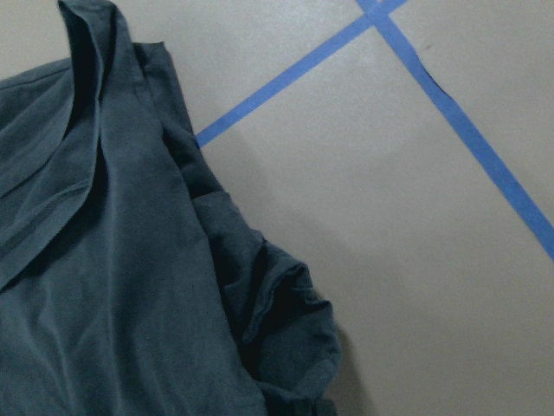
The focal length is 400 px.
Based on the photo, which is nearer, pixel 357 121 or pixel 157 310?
pixel 157 310

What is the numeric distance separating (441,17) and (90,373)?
10.97 inches

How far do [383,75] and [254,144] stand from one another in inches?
3.45

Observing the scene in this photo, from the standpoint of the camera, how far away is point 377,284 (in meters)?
0.219

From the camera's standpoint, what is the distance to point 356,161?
0.233m

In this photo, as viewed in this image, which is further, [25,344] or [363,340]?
[25,344]

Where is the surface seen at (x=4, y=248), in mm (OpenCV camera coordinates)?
(-182, 28, 266)

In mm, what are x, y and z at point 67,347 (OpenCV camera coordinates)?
(-118, 79, 224)

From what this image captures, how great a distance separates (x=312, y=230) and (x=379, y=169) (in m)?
0.052

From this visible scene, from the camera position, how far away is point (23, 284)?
25.7cm

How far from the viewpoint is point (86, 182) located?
25.6 centimetres

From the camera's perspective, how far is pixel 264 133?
0.253m

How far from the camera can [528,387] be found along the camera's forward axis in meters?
0.192

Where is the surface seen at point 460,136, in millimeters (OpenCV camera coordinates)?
(99, -38, 217)

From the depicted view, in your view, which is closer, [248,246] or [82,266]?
[248,246]

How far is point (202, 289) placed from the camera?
0.203 meters

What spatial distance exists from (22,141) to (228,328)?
0.698 ft

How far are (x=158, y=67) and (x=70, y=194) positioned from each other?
0.104m

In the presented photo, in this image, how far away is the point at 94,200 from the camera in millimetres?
249

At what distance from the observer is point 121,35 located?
27.1 centimetres

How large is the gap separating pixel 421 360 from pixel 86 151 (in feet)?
0.778
